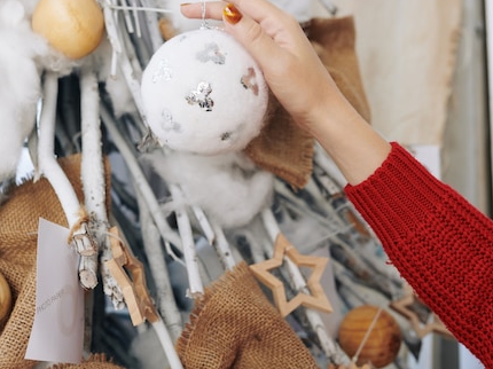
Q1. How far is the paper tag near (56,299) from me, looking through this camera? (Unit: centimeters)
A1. 74.1 centimeters

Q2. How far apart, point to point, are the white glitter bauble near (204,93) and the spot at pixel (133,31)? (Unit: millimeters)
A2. 177 millimeters

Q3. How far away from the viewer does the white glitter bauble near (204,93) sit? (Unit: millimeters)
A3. 729 millimeters

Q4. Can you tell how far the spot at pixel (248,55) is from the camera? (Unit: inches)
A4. 29.9 inches

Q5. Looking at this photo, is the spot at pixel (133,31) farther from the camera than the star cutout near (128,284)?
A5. Yes

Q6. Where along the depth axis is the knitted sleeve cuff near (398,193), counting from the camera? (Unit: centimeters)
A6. 76.1 centimeters

